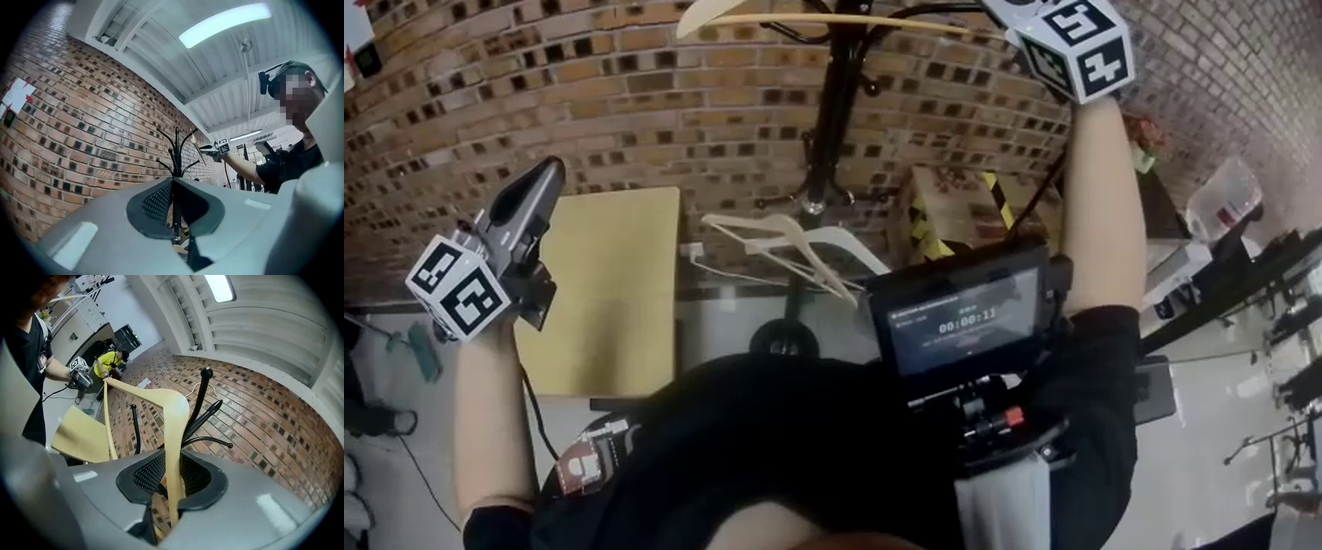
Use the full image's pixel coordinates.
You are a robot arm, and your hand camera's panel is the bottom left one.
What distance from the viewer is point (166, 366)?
1.350 metres

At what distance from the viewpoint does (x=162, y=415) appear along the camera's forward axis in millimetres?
720

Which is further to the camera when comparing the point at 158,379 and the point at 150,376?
the point at 150,376

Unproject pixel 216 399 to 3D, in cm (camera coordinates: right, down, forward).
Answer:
(33.6, -8.8, 57.5)

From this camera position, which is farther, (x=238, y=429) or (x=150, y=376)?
(x=150, y=376)

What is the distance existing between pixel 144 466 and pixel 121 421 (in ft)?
3.677

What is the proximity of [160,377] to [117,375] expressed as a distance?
8.301 feet

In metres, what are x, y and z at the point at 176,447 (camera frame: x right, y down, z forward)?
(0.006, 0.053, 0.112)

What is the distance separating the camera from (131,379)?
1840 millimetres

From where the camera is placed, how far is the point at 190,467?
0.084 m

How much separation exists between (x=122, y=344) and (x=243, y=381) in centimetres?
746.6

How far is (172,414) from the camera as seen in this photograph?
129mm

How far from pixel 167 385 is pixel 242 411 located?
0.797 m

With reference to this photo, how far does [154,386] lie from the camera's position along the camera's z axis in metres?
1.080

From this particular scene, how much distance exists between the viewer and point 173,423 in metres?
0.124

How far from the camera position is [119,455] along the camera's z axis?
2.210 feet
